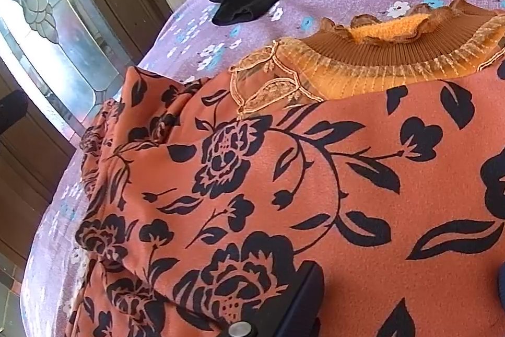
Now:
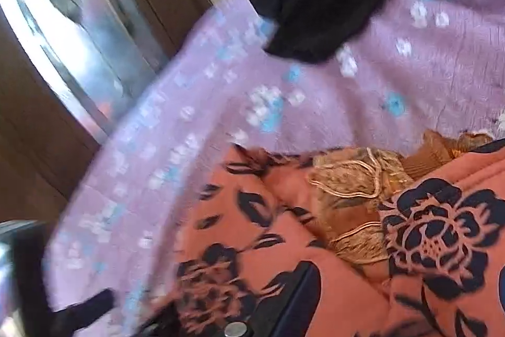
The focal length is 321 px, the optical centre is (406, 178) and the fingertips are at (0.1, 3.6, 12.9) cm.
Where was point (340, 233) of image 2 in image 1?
[247, 98]
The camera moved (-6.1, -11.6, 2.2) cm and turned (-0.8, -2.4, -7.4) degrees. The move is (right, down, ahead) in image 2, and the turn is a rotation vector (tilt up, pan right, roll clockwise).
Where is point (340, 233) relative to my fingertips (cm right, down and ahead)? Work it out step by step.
Match in image 1: (247, 98)
Lens distortion: too large to triangulate
Estimated depth ≈ 20.1 cm
Right of the camera ≈ -4.3 cm
Down from the camera ≈ 3.5 cm
Offset = (right, down, depth) - fingertips = (-4.3, 3.5, 20.1) - (0.1, 3.6, 12.9) = (-4.4, -0.1, 7.2) cm
Between the fingers? no
